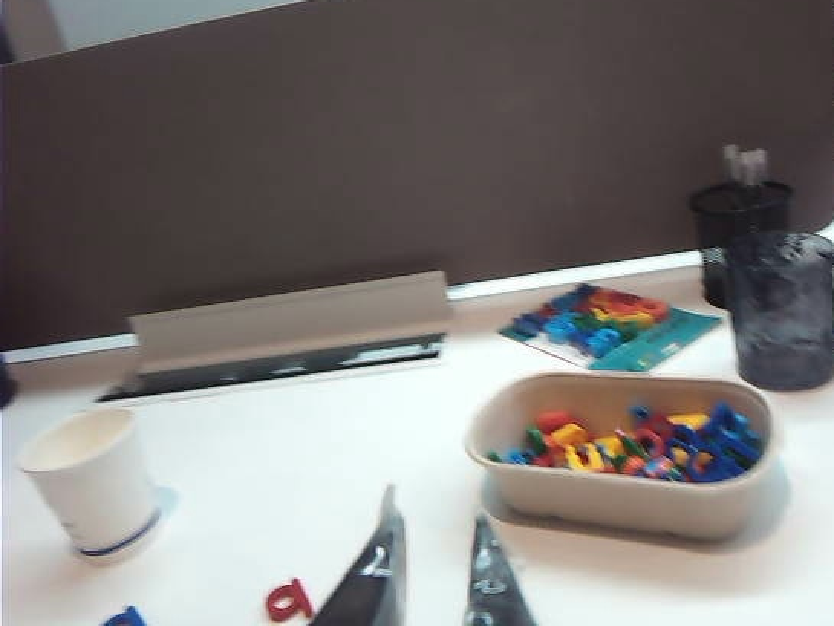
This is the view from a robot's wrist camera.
Side of the gripper the box at column 623, row 502 is on (as seen in the image): right
Horizontal side of the paper cup where the fingertips appear: right
